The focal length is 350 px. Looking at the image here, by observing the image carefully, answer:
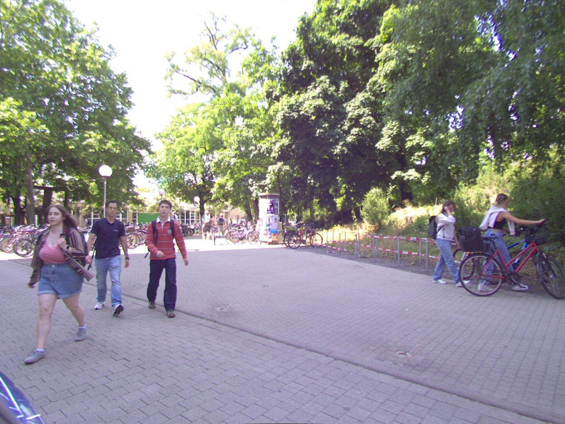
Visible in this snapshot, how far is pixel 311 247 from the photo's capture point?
16152 millimetres

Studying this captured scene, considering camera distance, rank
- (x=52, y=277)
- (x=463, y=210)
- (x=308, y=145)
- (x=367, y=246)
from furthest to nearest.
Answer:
1. (x=308, y=145)
2. (x=367, y=246)
3. (x=463, y=210)
4. (x=52, y=277)

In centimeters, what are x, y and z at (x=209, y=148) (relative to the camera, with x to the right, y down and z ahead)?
(-627, -531, 3036)

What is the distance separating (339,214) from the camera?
75.5 feet

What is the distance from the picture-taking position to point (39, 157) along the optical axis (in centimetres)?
2787

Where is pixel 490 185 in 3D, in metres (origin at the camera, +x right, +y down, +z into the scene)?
(8.00, -0.99, 13.48)

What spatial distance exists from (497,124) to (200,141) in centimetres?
2580

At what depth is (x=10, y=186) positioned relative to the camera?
25835mm

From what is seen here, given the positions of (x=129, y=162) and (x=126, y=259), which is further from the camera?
(x=129, y=162)

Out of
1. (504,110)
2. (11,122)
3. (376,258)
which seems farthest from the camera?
(11,122)

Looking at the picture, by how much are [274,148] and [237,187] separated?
125 inches

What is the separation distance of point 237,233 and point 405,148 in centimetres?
931

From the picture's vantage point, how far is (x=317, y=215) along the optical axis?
27.6m

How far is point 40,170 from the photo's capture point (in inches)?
1183

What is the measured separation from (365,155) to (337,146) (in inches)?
139

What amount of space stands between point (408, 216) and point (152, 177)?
1493 inches

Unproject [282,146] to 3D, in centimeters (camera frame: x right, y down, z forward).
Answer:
(1, -345, 1894)

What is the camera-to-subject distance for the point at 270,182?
20168 mm

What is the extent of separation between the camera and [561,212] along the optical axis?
8889mm

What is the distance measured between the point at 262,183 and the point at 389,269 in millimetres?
12499

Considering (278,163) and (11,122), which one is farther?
(11,122)

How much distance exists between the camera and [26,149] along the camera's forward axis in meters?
24.2
